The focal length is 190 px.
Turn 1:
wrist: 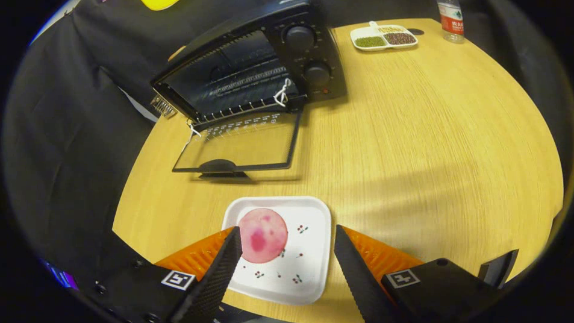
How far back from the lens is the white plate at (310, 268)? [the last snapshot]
7 in
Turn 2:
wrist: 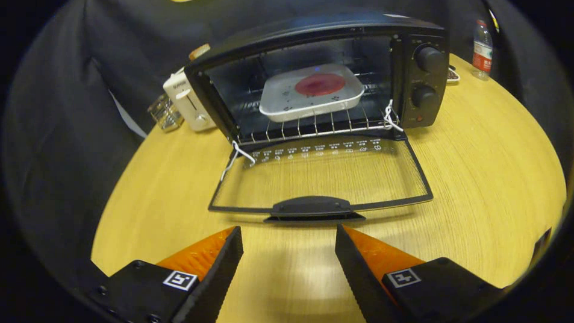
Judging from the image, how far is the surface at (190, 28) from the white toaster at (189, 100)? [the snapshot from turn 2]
17 in
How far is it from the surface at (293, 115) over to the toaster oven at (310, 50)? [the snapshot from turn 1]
5 in
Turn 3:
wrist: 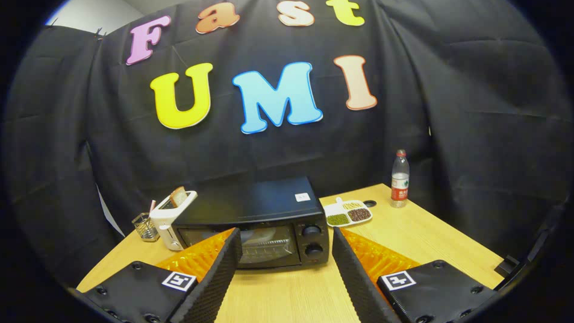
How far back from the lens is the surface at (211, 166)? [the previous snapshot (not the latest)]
13 in
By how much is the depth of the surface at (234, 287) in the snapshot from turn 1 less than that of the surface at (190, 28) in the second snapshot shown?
10 in
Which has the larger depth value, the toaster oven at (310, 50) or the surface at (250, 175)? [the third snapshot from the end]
The surface at (250, 175)
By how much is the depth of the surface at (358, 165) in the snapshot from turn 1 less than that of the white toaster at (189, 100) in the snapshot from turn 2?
5 in
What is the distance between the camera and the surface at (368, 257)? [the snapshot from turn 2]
4 in
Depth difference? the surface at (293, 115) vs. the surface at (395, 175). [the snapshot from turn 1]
4 in
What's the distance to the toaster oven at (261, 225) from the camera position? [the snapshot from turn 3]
13 in
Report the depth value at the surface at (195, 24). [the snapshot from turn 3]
25 in
